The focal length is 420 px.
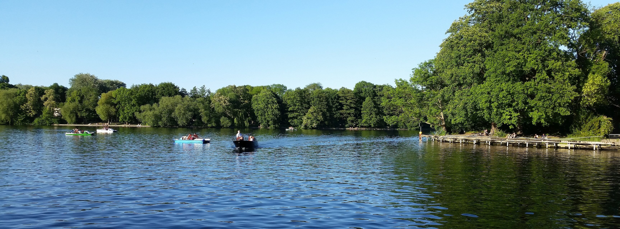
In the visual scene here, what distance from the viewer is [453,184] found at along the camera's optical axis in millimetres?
23234

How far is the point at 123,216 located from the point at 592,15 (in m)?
62.1

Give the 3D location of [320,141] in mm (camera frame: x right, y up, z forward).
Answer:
(1596, -4274, 66188)

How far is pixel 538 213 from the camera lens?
16312mm

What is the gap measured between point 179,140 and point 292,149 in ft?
57.2

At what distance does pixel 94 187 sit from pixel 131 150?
76.3 feet

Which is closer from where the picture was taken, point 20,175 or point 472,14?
point 20,175

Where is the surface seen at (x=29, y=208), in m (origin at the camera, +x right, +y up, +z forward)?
(-11.07, -3.70, 16.47)

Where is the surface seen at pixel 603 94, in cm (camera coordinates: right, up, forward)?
(3519, 234, 4994)

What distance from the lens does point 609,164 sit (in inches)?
1261

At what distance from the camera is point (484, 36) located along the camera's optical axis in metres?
56.0

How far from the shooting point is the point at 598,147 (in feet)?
149

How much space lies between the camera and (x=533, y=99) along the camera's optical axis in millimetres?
48438

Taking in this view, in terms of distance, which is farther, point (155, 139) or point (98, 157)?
point (155, 139)

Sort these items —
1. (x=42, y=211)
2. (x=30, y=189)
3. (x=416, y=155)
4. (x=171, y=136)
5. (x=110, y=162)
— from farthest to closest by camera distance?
(x=171, y=136), (x=416, y=155), (x=110, y=162), (x=30, y=189), (x=42, y=211)

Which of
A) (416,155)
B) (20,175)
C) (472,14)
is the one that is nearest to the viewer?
(20,175)

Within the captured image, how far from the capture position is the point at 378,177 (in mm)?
25859

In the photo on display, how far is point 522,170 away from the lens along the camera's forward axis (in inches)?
1134

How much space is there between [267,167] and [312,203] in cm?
1319

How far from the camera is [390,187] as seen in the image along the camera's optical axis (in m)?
22.3

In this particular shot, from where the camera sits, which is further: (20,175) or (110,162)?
(110,162)

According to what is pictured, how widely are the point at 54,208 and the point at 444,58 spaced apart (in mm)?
58003

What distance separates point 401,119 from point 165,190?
59.4 m
